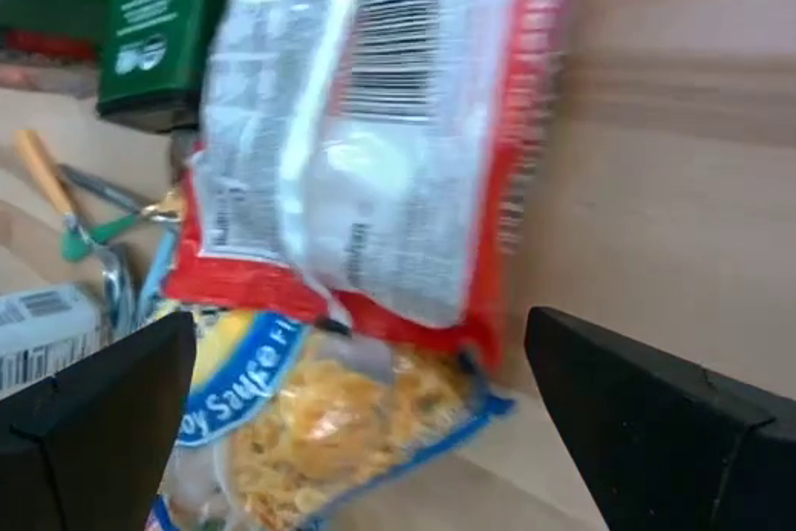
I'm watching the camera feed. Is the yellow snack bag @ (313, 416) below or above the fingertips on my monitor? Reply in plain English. The yellow snack bag @ (313, 416) appears below the fingertips in the photo.
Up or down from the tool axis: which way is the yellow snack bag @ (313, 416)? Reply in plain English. It's down in the gripper's frame.
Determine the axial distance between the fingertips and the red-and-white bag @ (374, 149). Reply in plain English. The red-and-white bag @ (374, 149) is 2.0 cm ahead.
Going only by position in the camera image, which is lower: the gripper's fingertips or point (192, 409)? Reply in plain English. In the camera image, point (192, 409) appears lower than the gripper's fingertips.
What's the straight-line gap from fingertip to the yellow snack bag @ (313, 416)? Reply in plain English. 5.4 cm.
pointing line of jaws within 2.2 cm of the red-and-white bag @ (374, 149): No.
